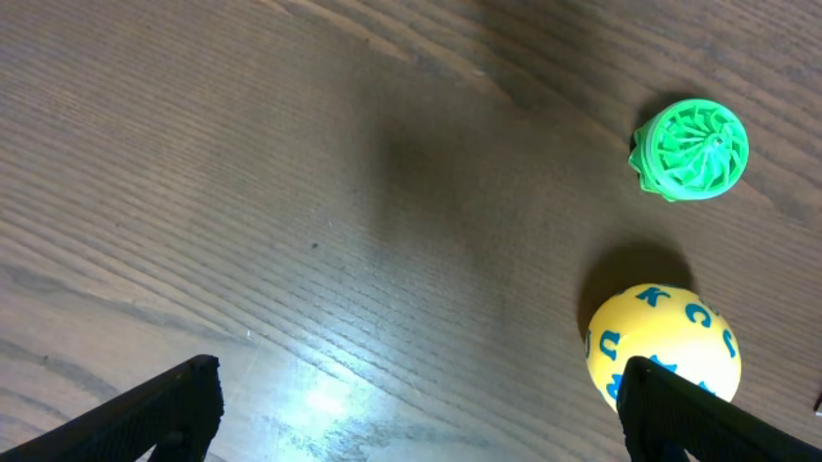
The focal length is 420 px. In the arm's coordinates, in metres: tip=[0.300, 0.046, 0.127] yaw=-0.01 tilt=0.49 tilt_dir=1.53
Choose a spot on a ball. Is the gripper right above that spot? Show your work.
Ball: at (655, 322)
Where the gripper would land: (407, 301)
Offset right in the image ≈ 0.107 m
Offset up in the image ≈ -0.001 m
Image right, in the arm's axes = (cos(yaw), sin(yaw)) = (cos(-0.01), sin(-0.01)) = (1.000, -0.010)
Image up, in the arm's axes = (-sin(yaw), cos(yaw)) = (0.010, 1.000)
Move = offset right × image right + offset up × image up = 0.107 × (1.000, -0.010) + (-0.001) × (0.010, 1.000) = (0.107, -0.002) m
Goal = tip + move = (0.300, 0.046) + (0.107, -0.002) = (0.407, 0.044) m
Distance to move = √(0.107² + (-0.002)²) = 0.107 m
Lined up (within 0.02 m)? 0.107 ≥ 0.02, so no
